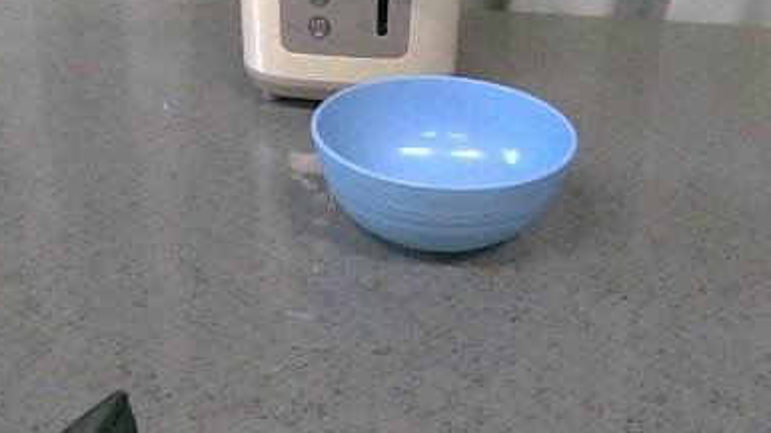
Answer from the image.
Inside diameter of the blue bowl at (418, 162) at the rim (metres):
0.129
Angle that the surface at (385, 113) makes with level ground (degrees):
70
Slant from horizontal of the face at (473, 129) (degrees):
70
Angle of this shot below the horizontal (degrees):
29
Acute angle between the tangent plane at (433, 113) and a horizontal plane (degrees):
72
